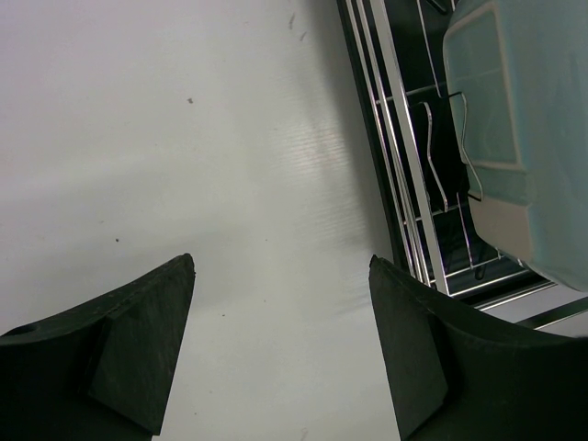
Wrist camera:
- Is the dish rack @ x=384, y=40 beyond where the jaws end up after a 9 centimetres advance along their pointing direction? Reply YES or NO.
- YES
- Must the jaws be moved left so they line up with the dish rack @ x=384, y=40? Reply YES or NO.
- NO
